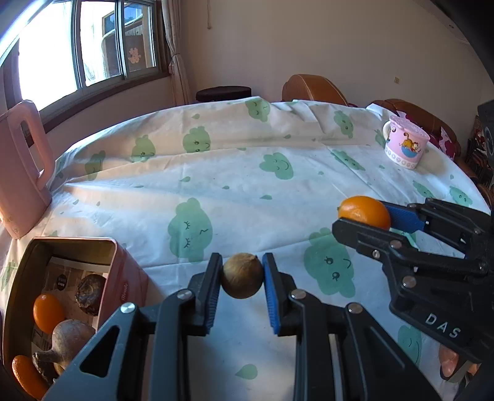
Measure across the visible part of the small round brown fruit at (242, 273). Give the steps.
Real size ≈ 2.7 cm
Opposite edges: (242, 252), (242, 299)
Size in the image = 299 − 252 = 47 px
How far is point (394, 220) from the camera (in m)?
0.106
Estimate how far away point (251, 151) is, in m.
0.278
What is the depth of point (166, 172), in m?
0.245
